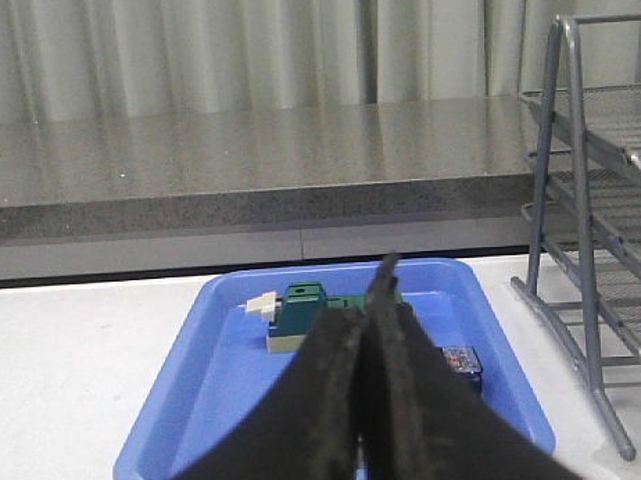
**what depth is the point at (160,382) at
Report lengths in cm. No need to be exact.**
51 cm

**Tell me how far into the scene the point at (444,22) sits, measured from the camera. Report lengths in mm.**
1222 mm

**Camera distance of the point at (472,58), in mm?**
1247 mm

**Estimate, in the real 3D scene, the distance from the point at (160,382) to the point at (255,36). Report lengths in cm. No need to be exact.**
88 cm

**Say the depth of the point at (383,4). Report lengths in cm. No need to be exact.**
120 cm

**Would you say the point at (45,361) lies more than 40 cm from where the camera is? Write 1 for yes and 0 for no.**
1

